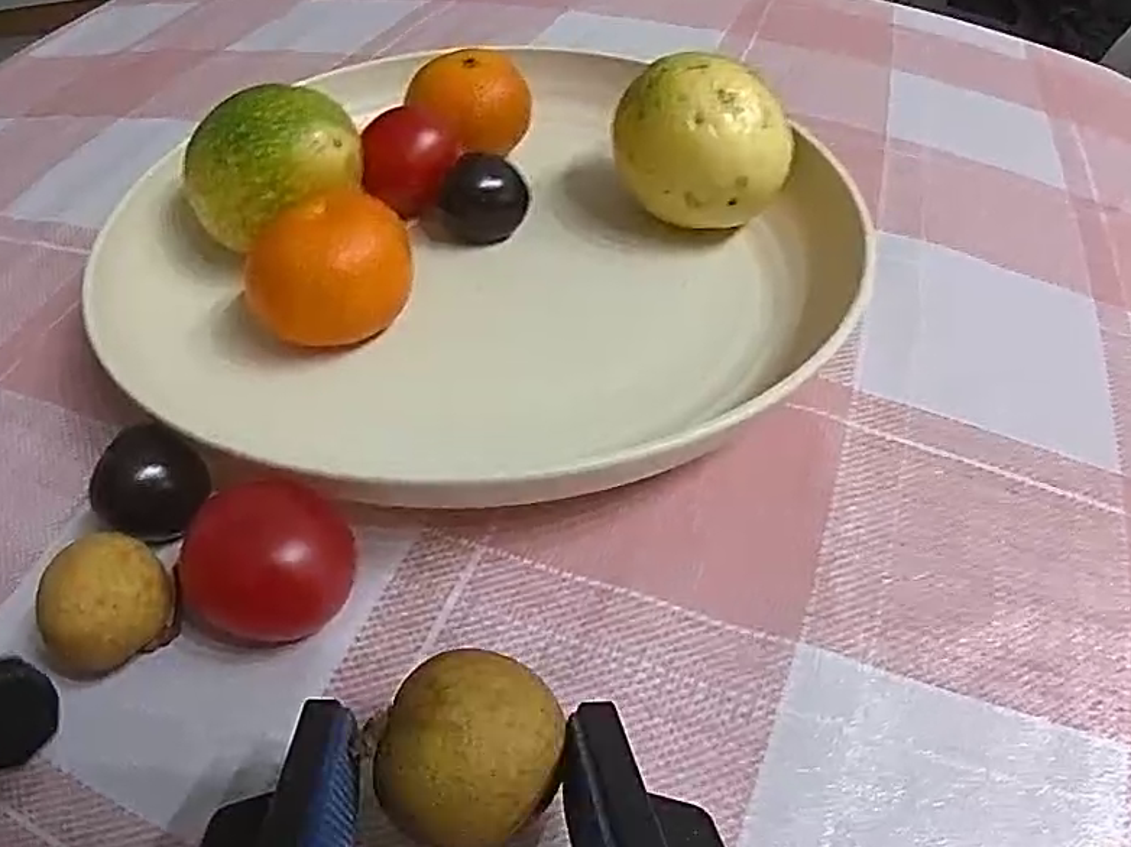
Prompt: Measured from the red tomato at (266, 564), is the plate at (596, 349) up or down in the camera frame?
Response: up

Prompt: Relative position in the image: is the red tomato at (266, 564) right or left of the plate at (596, 349)?
Response: left

Prompt: Is the red tomato at (266, 564) narrow enough for the robot's fingers, which open to 5.2 cm? Write 1 for yes and 0 for no.
Response: 1

